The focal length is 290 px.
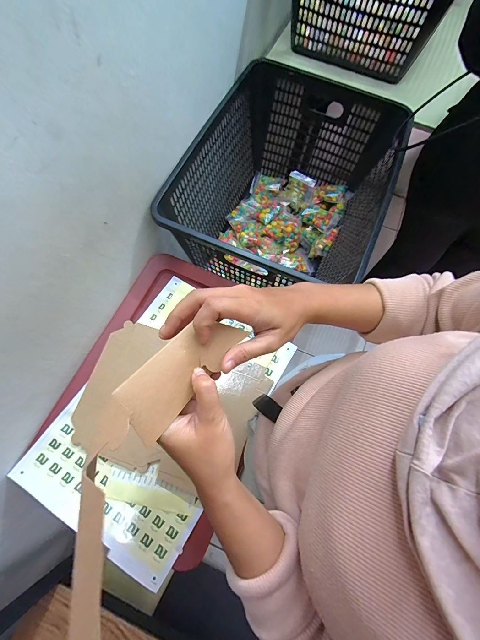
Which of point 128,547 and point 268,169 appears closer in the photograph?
point 128,547

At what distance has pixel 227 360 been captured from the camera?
0.786ft

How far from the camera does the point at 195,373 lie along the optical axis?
0.781 ft

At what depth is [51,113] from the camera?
12.69 inches

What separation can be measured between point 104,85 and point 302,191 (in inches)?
26.64

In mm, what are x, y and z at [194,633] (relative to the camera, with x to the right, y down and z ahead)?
(-101, 699, 642)

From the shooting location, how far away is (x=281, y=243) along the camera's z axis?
876mm

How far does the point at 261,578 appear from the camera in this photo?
0.232 m

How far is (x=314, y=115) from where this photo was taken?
2.659 feet

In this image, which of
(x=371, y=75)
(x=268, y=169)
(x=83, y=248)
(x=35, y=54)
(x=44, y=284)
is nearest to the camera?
(x=35, y=54)

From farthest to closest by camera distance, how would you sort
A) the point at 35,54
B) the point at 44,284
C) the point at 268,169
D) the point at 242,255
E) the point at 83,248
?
the point at 268,169 > the point at 242,255 > the point at 83,248 > the point at 44,284 > the point at 35,54

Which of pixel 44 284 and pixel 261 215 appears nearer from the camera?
pixel 44 284

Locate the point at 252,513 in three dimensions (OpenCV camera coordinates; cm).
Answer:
(1.0, 16.3, 24.3)

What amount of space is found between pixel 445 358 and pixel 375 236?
432 millimetres

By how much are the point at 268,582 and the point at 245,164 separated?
99.6 centimetres

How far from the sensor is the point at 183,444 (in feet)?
0.732

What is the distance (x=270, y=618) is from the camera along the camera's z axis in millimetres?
236

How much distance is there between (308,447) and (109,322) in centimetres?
49.2

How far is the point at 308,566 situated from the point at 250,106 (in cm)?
100.5

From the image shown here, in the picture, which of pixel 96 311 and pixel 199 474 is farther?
pixel 96 311

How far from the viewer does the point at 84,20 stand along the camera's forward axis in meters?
0.316

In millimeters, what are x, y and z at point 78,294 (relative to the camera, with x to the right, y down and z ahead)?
(-273, -43, 487)

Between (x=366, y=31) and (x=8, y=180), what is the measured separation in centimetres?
87.8
